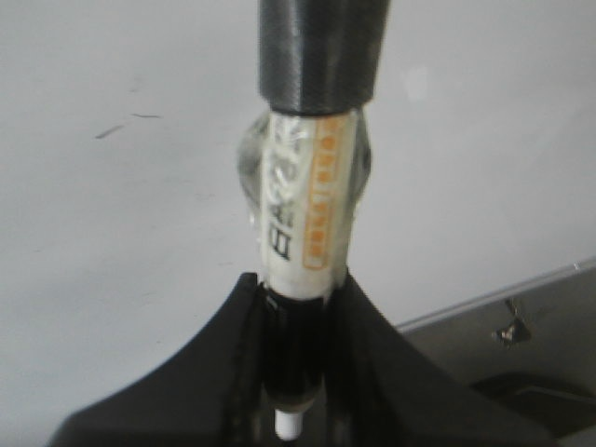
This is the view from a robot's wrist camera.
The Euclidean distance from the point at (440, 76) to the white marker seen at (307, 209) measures 0.15 metres.
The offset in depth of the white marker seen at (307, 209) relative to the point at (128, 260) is -0.15 metres.
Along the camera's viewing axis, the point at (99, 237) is 0.22 metres out.
